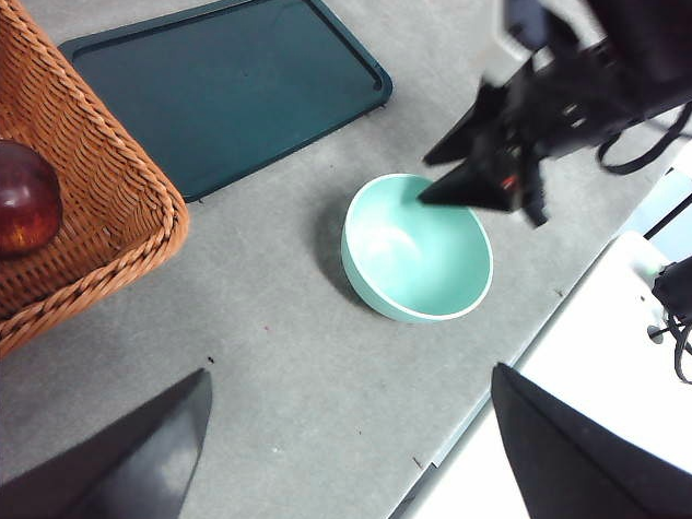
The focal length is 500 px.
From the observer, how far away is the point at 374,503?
0.327 m

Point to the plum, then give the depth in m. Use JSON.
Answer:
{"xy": [24, 197], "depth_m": 0.273}

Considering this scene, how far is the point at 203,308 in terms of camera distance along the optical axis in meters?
0.344

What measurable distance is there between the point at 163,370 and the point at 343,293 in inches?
5.54

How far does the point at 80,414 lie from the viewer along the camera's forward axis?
292 mm

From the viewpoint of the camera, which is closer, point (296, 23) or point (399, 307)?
point (399, 307)

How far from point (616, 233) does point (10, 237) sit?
53.9 centimetres

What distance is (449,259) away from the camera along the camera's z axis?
40.7 centimetres

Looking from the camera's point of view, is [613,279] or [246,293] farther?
[613,279]

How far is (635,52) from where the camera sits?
0.257 metres

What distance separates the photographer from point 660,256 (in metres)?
0.540

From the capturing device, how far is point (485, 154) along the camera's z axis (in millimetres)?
345

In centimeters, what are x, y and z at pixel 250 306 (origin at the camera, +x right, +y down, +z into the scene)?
(-6.8, 3.4, 35.6)

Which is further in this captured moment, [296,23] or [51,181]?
[296,23]

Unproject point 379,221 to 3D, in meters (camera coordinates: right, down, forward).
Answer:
(0.029, -0.033, 0.421)

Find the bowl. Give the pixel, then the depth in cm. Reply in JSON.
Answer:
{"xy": [417, 249], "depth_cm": 42.9}

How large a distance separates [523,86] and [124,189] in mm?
263

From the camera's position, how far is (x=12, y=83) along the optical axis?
13.36 inches

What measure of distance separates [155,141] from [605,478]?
38.0cm
